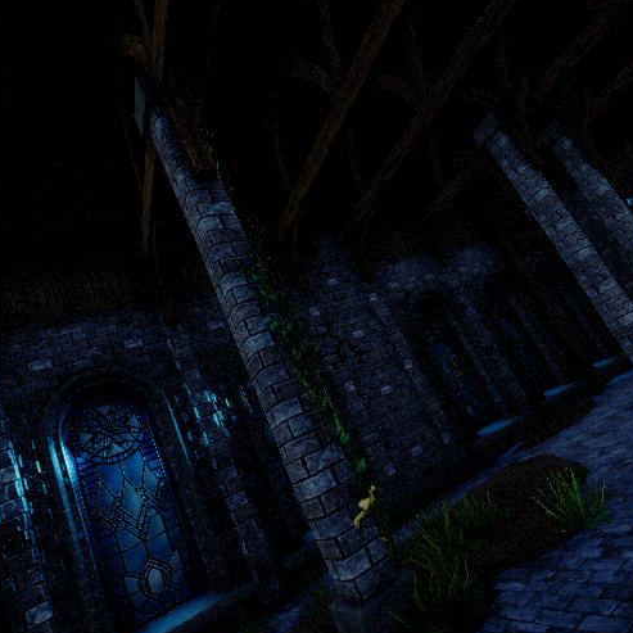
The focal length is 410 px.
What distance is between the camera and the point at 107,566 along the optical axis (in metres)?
6.40

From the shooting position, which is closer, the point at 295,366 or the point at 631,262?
the point at 295,366

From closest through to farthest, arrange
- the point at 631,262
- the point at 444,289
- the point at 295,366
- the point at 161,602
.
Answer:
the point at 295,366, the point at 161,602, the point at 444,289, the point at 631,262

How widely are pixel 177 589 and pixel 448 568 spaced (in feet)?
15.3

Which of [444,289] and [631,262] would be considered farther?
[631,262]

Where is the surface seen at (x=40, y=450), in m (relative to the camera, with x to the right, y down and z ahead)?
(-4.22, 2.07, 6.50)

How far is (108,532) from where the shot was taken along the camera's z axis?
662cm

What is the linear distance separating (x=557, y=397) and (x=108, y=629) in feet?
36.9

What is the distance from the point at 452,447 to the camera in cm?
930

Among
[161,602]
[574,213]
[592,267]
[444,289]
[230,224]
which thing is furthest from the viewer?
[574,213]

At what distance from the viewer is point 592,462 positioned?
5930 millimetres

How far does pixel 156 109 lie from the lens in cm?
550

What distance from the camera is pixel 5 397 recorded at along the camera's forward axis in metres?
6.67

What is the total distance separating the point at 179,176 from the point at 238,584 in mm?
6075

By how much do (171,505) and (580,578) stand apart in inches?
244

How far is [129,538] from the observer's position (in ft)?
21.9

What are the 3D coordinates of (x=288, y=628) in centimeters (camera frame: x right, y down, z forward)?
(-37, 421, 539)

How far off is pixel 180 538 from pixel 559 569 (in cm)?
581

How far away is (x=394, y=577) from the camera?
379cm

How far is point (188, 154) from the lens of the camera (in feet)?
16.8

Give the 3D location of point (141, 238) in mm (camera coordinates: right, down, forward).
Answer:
(-3308, -1478, 8138)

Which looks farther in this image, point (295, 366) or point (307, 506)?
point (295, 366)

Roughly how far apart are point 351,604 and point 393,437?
5.39 meters
